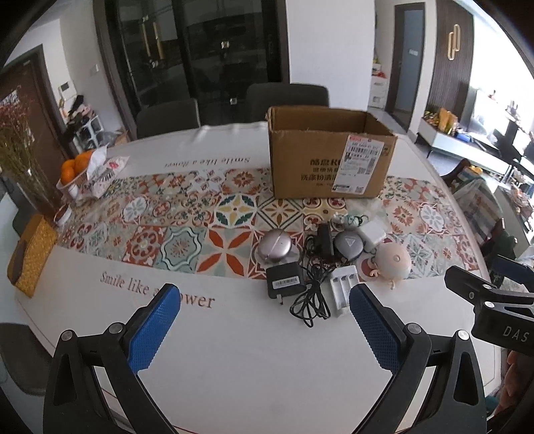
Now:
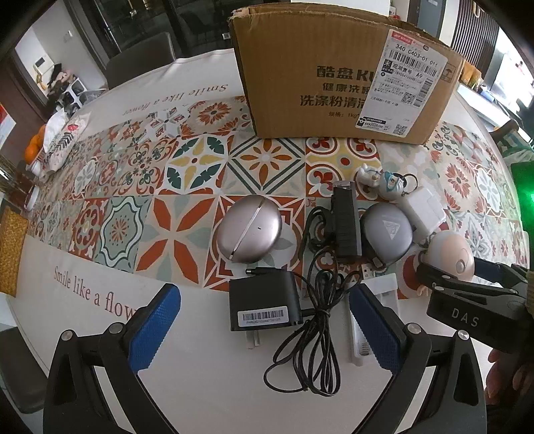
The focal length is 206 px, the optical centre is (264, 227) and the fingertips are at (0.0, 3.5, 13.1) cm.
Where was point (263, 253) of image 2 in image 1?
[282, 257]
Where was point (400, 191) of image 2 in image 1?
[356, 224]
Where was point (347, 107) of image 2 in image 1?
[326, 180]
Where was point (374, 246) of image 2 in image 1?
[341, 251]
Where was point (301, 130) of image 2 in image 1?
[301, 193]
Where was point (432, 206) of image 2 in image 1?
[376, 230]
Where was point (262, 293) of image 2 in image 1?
[285, 271]
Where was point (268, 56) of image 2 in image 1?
[286, 155]
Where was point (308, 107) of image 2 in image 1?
[305, 181]
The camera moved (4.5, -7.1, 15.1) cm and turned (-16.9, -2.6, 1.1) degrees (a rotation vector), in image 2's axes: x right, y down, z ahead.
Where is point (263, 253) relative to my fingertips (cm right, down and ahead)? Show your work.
Same point in image 1: (282, 257)
Lens distortion: small
Without the rotation = (282, 257) rotated by (16.9, 2.6, -1.1) degrees = (292, 195)
Shift in y = 195 - 253 = -58 px
Pixels from centre = 195 - 227 = -32 px
Depth = (focal length · move down - pixels from centre · move ahead) / shift = (206 · (-7.1) - (-32) · 15.1) / (-58) = (-1462.6 - (-483.2)) / (-58) = -979.4 / (-58) = 16.9 cm
Right of the camera = (x - centre x) · depth / focal length = (263 - 264) · 16.9 / 206 = -0.1 cm
Down from the camera = (y - centre y) · depth / focal length = (253 - 227) · 16.9 / 206 = 2.1 cm
Offset = (right, down, depth) - fingertips = (-0.1, 2.1, 16.9) - (0.0, 3.5, 13.1) = (-0.1, -1.4, 3.8) cm
If I closed now, would that point be between the fingertips? no
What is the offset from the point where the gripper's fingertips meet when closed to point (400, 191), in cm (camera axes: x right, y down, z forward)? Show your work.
Same point in image 1: (356, 224)
Lens distortion: too large to triangulate
Depth by eye ≈ 16.8 cm
Right of the camera ≈ 13.3 cm
Down from the camera ≈ -3.5 cm
Offset = (right, down, depth) - fingertips = (13.3, -3.5, 16.8) - (0.0, 3.5, 13.1) = (13.3, -7.0, 3.7) cm
If I closed now, would that point be between the fingertips? no
